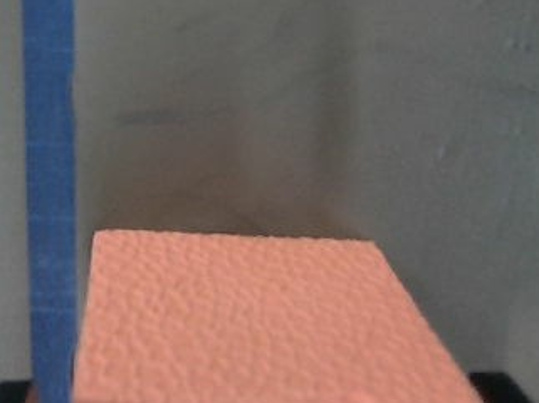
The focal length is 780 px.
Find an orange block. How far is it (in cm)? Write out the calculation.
Pixel: (262, 378)
Edges: (76, 375), (462, 375)
Size in the image = 462 - 76 = 386 px
Real size ≈ 5.7 cm
Distance from the camera = focal length * real size / size in the image = 780 * 5.7 / 386 = 11.5 cm
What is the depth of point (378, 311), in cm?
13.3
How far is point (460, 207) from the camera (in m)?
0.17
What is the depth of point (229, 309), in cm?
12.9
